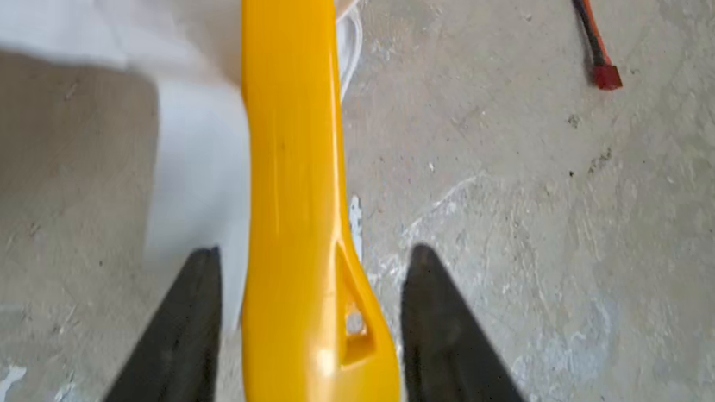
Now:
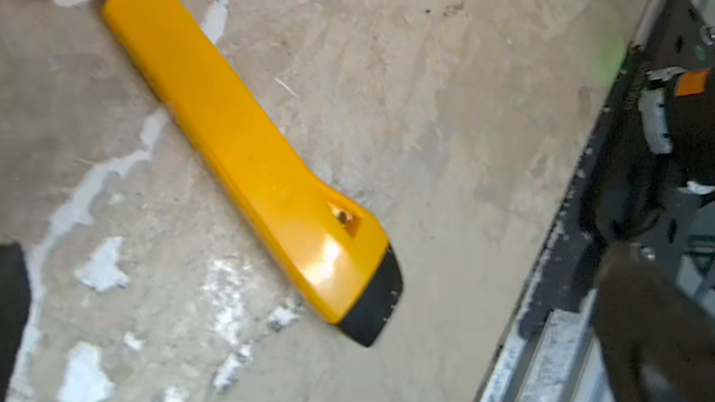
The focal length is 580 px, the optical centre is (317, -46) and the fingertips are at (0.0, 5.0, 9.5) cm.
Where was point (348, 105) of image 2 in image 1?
[500, 307]
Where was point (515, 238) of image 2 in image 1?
out of view
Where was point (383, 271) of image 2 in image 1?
out of view
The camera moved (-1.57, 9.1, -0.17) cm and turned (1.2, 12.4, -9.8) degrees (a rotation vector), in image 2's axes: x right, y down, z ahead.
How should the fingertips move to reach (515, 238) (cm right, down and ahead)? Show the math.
Same point in image 1: out of view, so can't triangulate
Depth ≈ 28.5 cm
Right of the camera ≈ 9.7 cm
Down from the camera ≈ 13.1 cm
Offset = (right, down, depth) - fingertips = (9.7, 13.1, 28.5) - (0.0, 5.0, 9.5) = (9.7, 8.1, 19.0) cm
Is that point where the fingertips would close? no
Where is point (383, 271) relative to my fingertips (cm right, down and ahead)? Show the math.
Same point in image 1: out of view, so can't triangulate
Depth ≈ 22.1 cm
Right of the camera ≈ 2.5 cm
Down from the camera ≈ 11.3 cm
Offset = (right, down, depth) - fingertips = (2.5, 11.3, 22.1) - (0.0, 5.0, 9.5) = (2.5, 6.3, 12.6) cm
Is that point where the fingertips would close? no
